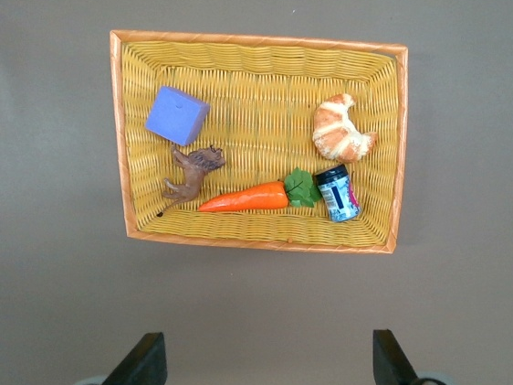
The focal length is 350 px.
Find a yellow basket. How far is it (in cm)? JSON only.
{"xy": [265, 84], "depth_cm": 52.8}
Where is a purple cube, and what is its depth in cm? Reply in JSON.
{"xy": [177, 114], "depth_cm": 47.8}
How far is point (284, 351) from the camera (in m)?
0.615
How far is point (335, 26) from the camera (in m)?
0.515
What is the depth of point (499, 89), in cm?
52.7
